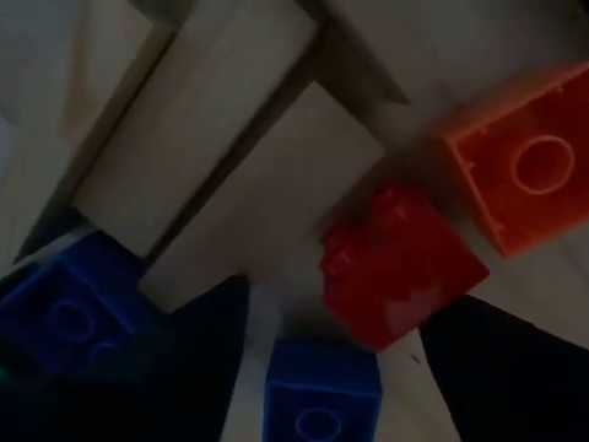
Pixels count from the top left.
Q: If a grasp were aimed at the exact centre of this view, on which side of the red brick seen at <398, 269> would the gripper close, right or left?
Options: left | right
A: left
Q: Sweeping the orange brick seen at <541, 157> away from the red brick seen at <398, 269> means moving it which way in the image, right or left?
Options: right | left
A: right
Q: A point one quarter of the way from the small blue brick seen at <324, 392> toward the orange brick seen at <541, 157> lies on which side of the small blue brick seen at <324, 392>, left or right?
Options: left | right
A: right
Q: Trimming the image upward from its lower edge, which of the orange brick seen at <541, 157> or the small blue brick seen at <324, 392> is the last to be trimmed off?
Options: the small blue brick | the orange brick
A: the orange brick
